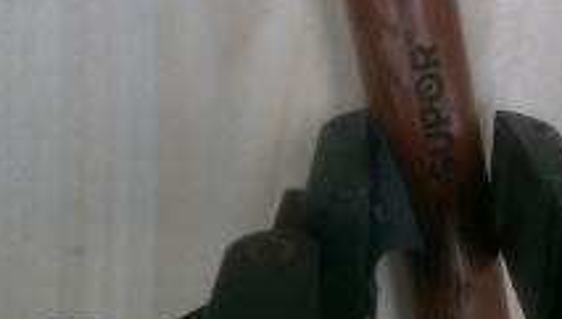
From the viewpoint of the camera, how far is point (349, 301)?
0.07 meters

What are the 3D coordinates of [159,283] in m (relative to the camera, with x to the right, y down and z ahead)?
(-0.024, 0.025, 0.124)

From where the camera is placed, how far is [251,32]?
4.23 inches

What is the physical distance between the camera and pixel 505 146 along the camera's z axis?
8.5cm

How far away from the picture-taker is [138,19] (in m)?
0.11

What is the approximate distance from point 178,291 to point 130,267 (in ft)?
0.04

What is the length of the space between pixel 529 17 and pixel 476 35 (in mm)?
11

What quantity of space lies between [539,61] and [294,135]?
5.1 cm

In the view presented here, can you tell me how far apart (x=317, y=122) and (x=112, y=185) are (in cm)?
4.1

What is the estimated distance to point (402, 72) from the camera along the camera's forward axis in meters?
0.08

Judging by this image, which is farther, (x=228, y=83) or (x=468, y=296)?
(x=228, y=83)

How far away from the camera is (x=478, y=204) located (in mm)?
88

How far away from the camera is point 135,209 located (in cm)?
12.0

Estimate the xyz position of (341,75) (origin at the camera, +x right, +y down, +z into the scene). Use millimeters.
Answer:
(12, -16, 109)

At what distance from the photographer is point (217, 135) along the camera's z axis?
0.374 feet

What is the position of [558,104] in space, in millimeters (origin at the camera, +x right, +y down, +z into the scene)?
(56, -11, 108)

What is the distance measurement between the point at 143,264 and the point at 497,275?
0.07 m

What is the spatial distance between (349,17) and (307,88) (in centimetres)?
1.6

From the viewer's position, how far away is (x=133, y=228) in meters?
0.12

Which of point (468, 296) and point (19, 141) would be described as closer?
point (468, 296)
